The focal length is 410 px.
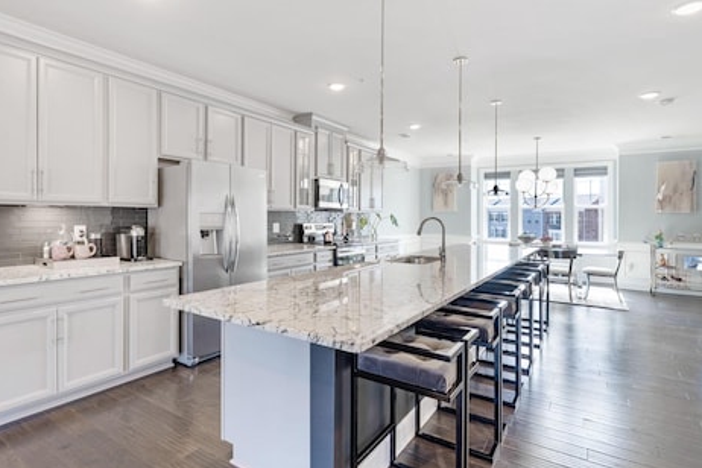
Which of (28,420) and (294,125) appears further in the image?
(294,125)

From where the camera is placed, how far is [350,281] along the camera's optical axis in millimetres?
2387

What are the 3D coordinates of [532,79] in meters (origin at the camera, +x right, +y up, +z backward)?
(1.69, 1.46, -3.87)

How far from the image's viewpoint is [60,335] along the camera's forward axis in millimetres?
2559

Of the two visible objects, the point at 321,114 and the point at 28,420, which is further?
the point at 321,114

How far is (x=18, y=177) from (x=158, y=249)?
3.86 ft

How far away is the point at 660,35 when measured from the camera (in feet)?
9.69

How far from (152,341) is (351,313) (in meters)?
2.27

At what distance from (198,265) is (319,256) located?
1855mm

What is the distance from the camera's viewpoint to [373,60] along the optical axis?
10.9 feet

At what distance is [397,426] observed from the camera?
228cm

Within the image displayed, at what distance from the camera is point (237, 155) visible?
4.16m

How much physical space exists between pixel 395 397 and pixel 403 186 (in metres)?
6.72

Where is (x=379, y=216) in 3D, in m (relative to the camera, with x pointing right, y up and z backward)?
(0.48, 0.34, -7.57)

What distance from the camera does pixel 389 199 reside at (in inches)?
317

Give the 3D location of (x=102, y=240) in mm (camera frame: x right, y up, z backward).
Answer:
(-2112, -53, -3303)

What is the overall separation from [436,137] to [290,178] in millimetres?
2897

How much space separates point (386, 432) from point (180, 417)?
1347 mm

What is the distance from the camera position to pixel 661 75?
3.80 m

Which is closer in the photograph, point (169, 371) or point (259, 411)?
point (259, 411)

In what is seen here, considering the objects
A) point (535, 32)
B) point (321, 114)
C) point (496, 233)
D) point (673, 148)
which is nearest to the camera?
point (535, 32)

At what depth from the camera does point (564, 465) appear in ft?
7.43

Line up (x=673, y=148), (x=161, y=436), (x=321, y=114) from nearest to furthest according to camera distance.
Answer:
(x=161, y=436) → (x=321, y=114) → (x=673, y=148)
